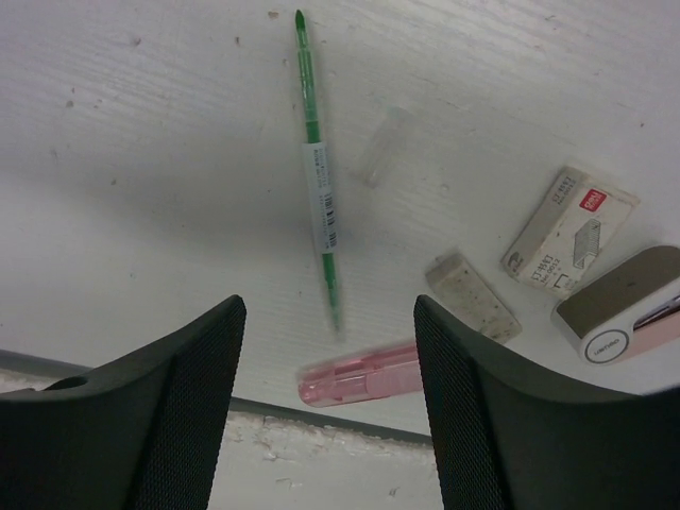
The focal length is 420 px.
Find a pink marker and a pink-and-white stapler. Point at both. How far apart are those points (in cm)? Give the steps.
Pink marker: at (361, 386), depth ≈ 21.8 cm
Pink-and-white stapler: at (627, 303), depth ≈ 18.6 cm
Difference in the image plane ≈ 12.8 cm
Depth difference = 21.8 − 18.6 = 3.2 cm
Distance = √(difference in the image plane² + depth difference²) = √(12.8² + 3.2²) = 13.2 cm
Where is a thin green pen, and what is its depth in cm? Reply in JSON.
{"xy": [320, 191], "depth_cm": 17.7}
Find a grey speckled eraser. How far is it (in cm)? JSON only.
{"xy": [473, 296], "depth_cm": 19.6}
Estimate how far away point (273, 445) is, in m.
0.24
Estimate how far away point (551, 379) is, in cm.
7.6
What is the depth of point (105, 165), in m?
0.17
